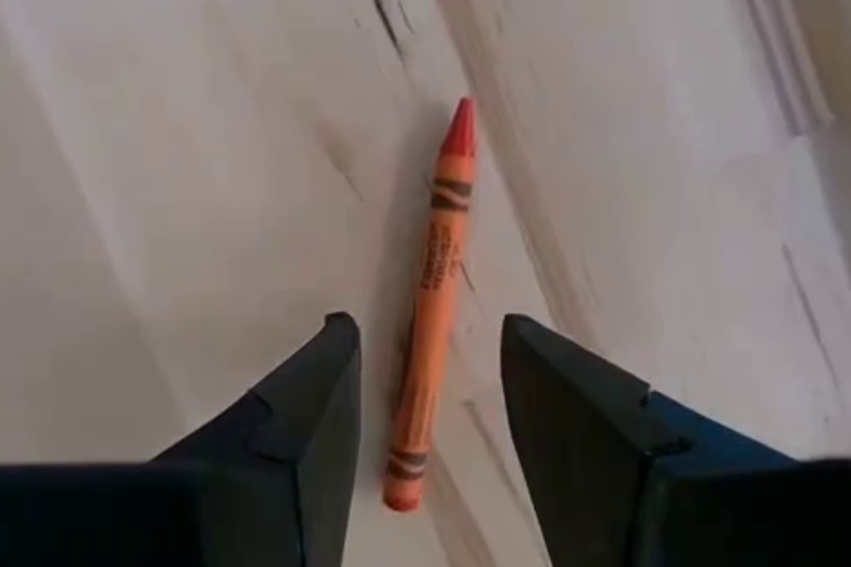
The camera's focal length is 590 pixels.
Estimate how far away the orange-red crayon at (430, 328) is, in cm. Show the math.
Real size ≈ 9.1 cm
Edges: (400, 511), (468, 99)
Size in pixels = sqrt((468 - 400)^2 + (511 - 99)^2) = 418 px
Distance from the camera = focal length * real size / size in pixels = 590 * 9.1 / 418 = 12.8 cm
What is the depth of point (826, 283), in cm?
13.7
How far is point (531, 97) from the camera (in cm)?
12.9
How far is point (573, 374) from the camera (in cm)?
7.9
